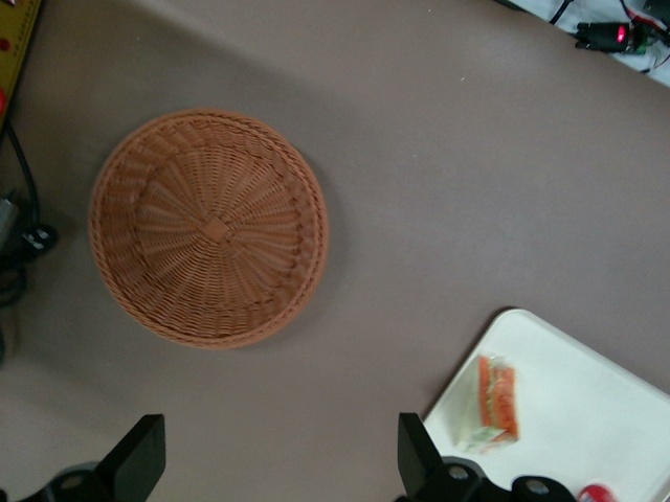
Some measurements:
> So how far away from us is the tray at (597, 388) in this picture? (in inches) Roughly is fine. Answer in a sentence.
From where the picture was taken, the tray at (597, 388) is about 23 inches away.
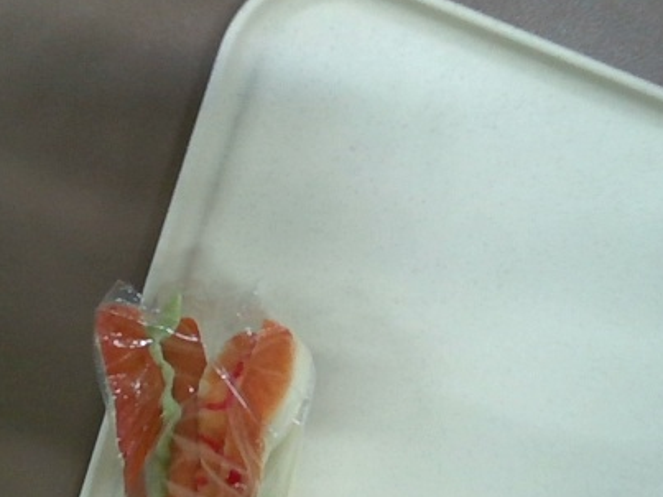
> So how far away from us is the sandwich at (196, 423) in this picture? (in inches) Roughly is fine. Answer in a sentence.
From where the picture was taken, the sandwich at (196, 423) is about 6 inches away.
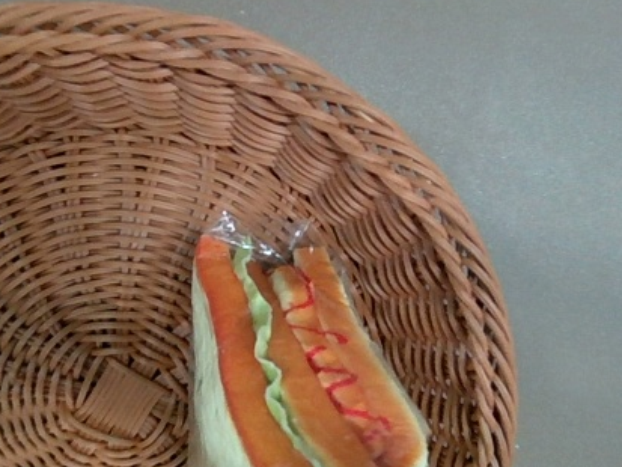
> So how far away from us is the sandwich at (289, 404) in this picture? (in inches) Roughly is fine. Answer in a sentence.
From where the picture was taken, the sandwich at (289, 404) is about 6 inches away.
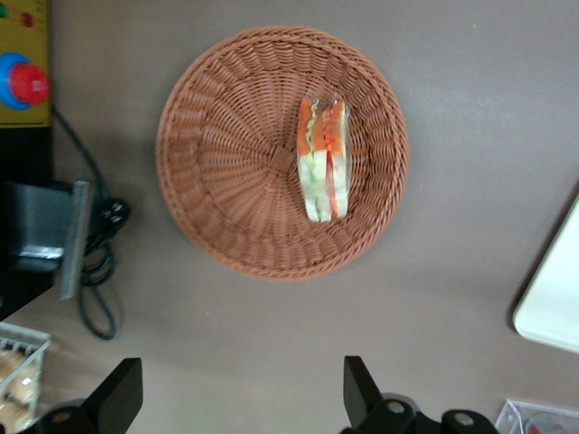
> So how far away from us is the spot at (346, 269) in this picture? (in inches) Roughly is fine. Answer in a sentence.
From where the picture was taken, the spot at (346, 269) is about 20 inches away.
